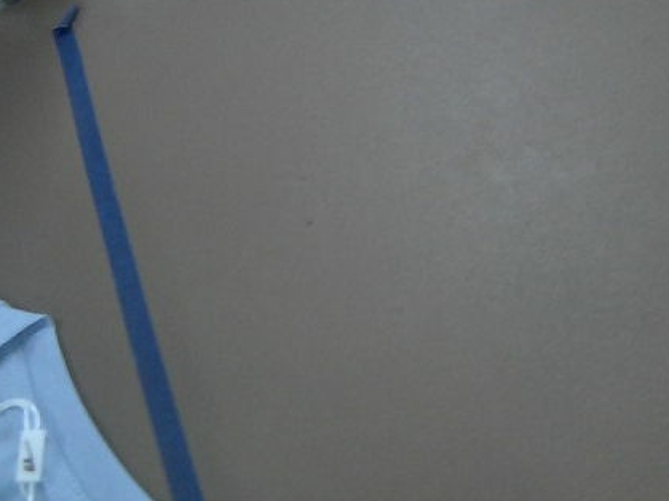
Judging by eye, pixel [396, 426] is 0.240 m from the camera.
Comparing how far pixel [521, 102] and pixel [409, 417] are from the camera, the nearer is pixel [409, 417].
Depth-wise, pixel [334, 51] exceeds pixel [406, 299] by 0.059 m.
Measured point to point, pixel [334, 228] and pixel [334, 51] are 0.088 m apart.
In this image, the depth of pixel [334, 228] is roughly 0.279 m.
Pixel [310, 256] sits 0.276 m from the camera.
